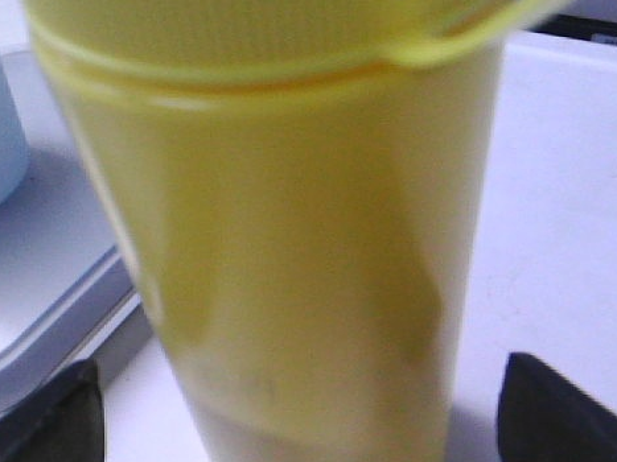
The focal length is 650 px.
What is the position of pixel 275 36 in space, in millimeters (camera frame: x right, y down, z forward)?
(-3, -20, 66)

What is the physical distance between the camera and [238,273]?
9.3 centimetres

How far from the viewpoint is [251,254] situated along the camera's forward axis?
9.0 cm

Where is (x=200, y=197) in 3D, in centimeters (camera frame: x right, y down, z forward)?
(-1.4, -0.4, 8.3)

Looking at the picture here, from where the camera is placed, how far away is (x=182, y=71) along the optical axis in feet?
0.233

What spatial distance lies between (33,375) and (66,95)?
0.129 metres

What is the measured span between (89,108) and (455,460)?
14.9cm

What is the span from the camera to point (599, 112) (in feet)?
0.964

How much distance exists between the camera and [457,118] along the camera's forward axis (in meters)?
0.089

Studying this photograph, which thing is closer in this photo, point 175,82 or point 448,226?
point 175,82

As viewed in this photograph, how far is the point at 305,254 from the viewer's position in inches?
3.48

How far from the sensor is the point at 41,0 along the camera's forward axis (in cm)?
7.2

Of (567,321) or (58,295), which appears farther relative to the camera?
(567,321)

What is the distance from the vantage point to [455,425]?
193 mm

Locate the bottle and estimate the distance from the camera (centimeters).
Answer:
(292,255), 8.9 centimeters

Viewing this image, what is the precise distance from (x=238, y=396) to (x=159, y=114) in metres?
0.060

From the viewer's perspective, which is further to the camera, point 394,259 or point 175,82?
point 394,259

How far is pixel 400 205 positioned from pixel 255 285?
0.024 m
